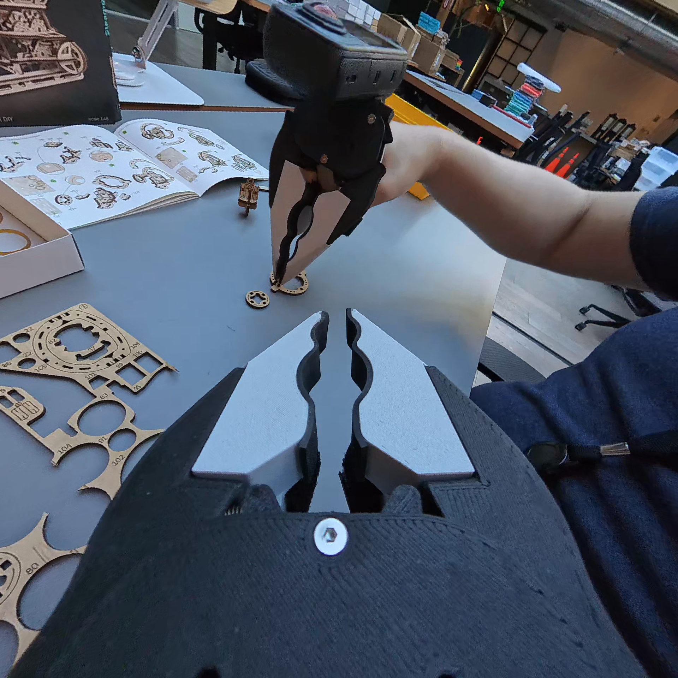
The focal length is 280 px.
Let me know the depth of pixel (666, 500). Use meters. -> 0.168
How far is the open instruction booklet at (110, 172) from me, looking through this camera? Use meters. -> 0.293
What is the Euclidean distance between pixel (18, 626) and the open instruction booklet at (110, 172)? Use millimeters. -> 354
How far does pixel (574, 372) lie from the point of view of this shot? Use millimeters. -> 280
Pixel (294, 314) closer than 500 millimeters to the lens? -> Yes
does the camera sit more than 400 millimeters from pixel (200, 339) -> No
